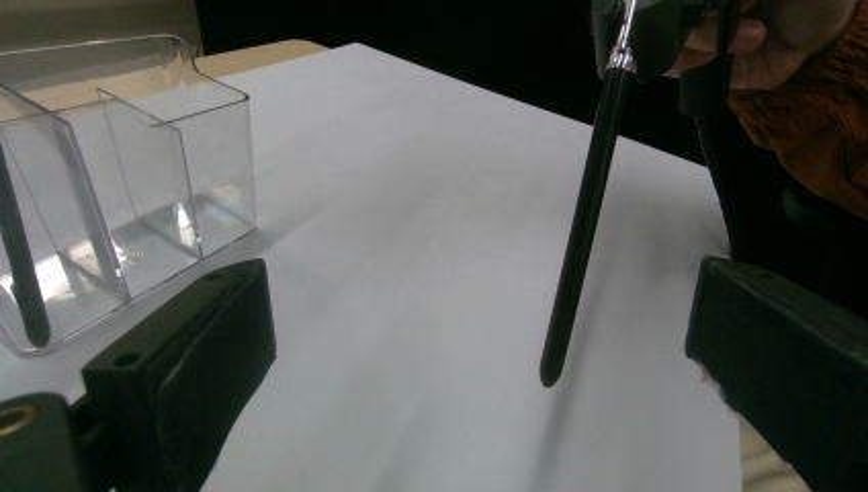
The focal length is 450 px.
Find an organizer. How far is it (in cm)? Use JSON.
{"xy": [127, 158], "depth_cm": 18.2}
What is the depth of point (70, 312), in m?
0.19
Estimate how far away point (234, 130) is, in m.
0.23
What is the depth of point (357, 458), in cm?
18.1
